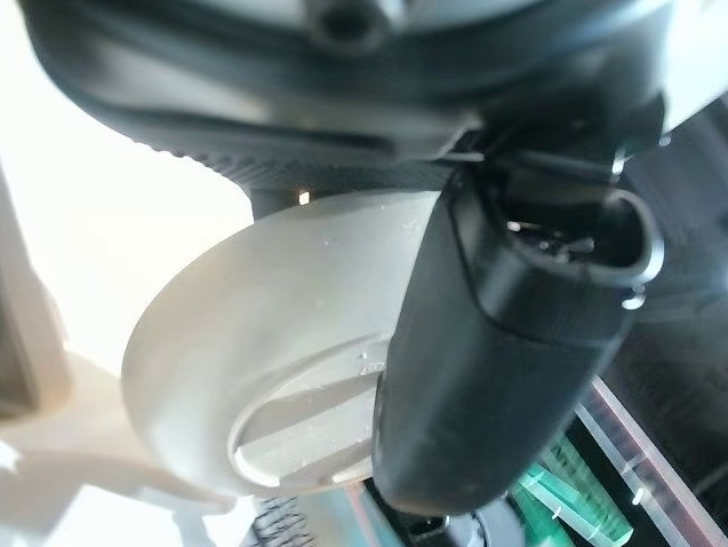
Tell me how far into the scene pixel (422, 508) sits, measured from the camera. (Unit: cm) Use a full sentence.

From the lens, pixel (422, 508) is about 9.5 cm away.

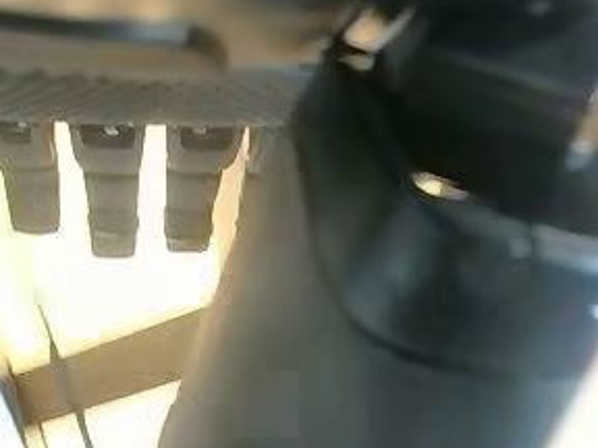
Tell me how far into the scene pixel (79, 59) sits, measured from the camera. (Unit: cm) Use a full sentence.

From the lens, pixel (79, 59) is about 6.2 cm away.

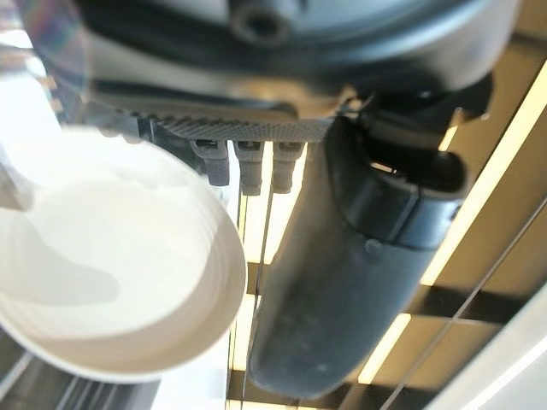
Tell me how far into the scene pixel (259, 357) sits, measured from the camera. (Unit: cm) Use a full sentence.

From the lens, pixel (259, 357) is about 7.6 cm away.

